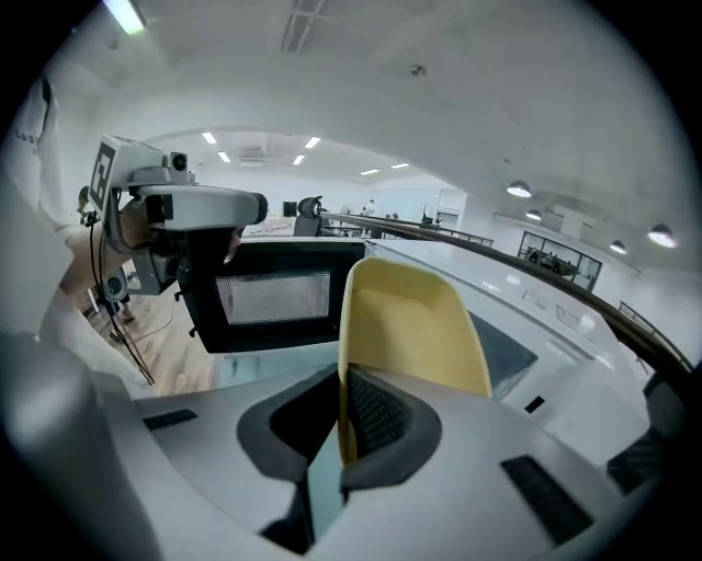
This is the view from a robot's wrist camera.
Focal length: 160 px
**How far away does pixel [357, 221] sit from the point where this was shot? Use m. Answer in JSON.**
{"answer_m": 1.389}

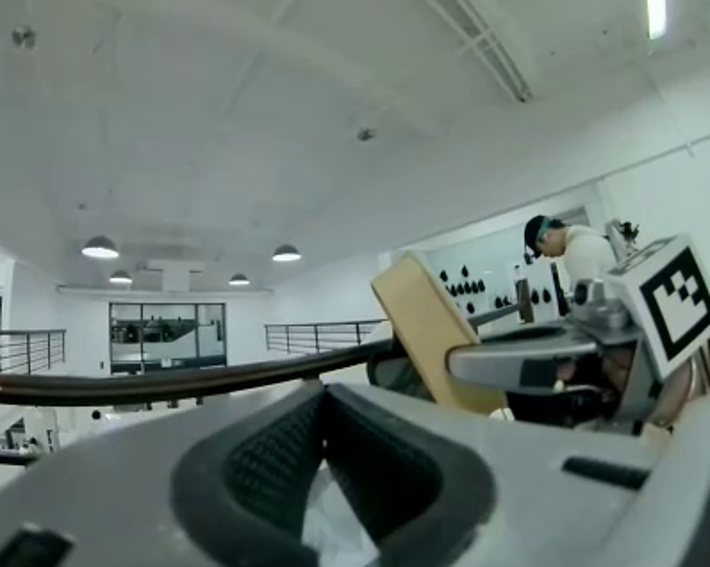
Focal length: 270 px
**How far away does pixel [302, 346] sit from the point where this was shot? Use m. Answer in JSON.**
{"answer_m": 5.681}

